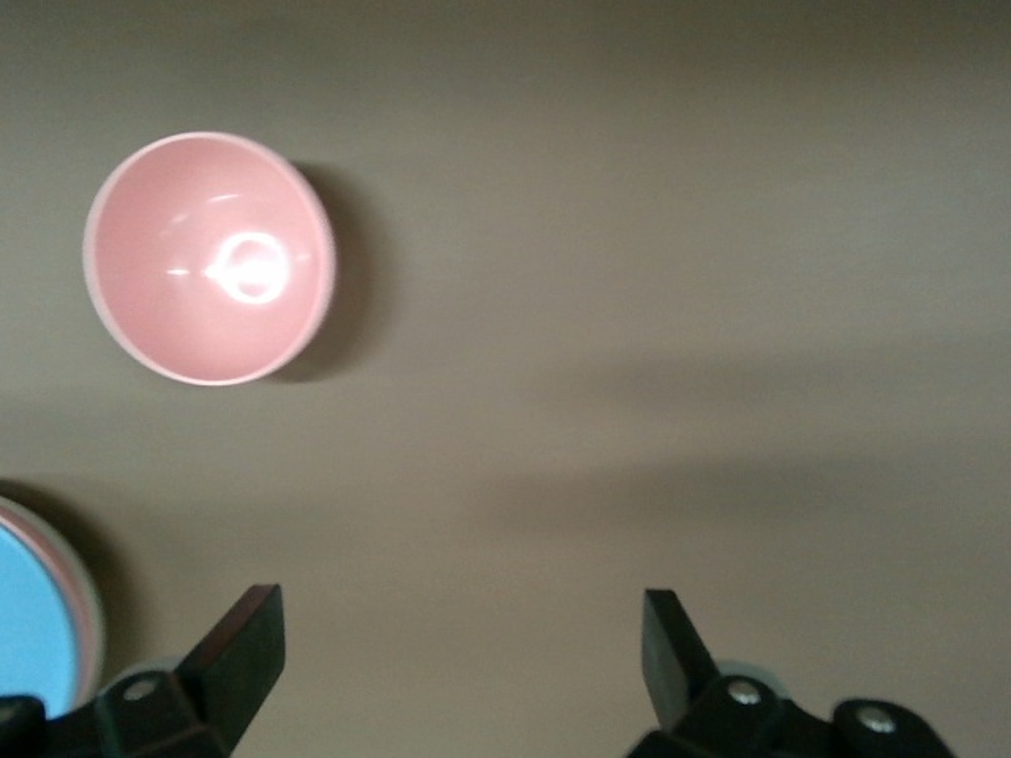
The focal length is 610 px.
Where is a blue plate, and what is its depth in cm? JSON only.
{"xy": [32, 632], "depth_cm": 39.9}
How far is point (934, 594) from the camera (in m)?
0.390
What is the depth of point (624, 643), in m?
0.400
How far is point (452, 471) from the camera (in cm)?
39.2
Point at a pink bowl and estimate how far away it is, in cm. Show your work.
Location: (209, 258)
Edges: (84, 258), (335, 258)
Apparent size = 335 - 84 = 251 px
Physical size ≈ 14.0 cm
Depth = focal length · physical size / apparent size = 610 · 14.0 / 251 = 34.0 cm
